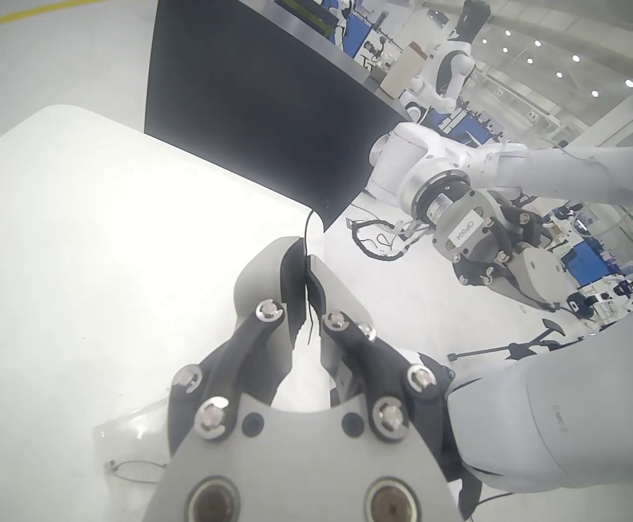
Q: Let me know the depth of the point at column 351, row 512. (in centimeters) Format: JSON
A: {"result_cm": 4.5}
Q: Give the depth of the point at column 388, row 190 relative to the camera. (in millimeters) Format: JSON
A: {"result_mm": 339}
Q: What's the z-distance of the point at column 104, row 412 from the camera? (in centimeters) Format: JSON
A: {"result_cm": 23.6}
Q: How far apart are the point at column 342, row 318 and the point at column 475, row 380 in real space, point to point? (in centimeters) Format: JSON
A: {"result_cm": 57.8}
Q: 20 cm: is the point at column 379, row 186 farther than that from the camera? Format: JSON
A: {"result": true}
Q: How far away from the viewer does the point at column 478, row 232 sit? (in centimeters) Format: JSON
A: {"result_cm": 21.5}
